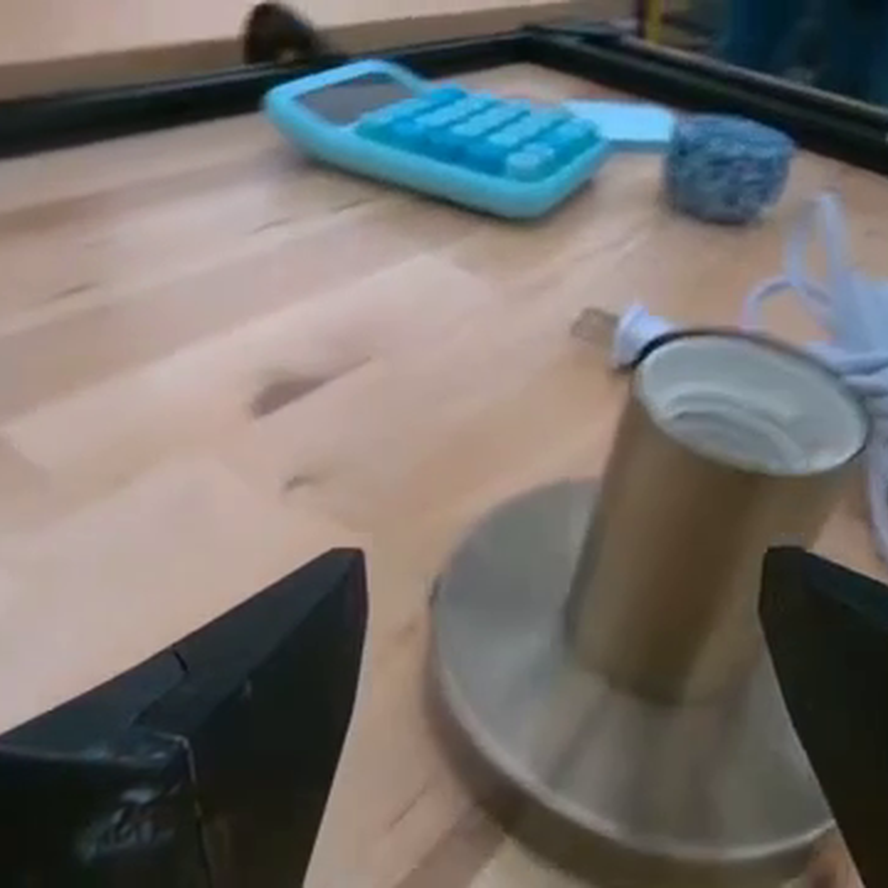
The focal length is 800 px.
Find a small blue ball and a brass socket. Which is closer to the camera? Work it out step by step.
Small blue ball: pixel (723, 166), depth ≈ 38.3 cm
Brass socket: pixel (719, 506), depth ≈ 12.9 cm
Comparison: 12.9 < 38.3
Closer to the camera: brass socket
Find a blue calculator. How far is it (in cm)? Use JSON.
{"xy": [430, 127], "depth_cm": 38.6}
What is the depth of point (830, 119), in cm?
53.6
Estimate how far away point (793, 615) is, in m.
0.097
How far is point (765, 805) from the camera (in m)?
0.144
